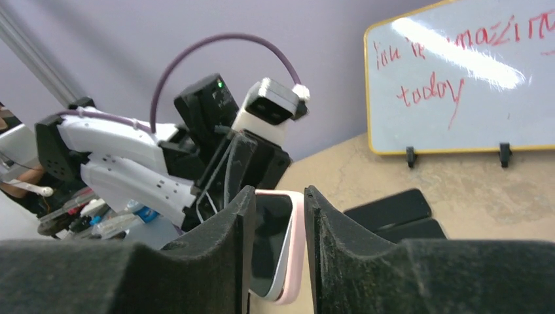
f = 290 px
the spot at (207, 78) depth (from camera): 352 mm
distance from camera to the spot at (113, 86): 687 mm
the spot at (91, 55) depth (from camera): 651 mm
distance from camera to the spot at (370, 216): 505 mm
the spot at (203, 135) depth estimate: 366 mm
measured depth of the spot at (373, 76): 605 mm
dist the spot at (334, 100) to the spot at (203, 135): 454 mm
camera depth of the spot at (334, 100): 733 mm
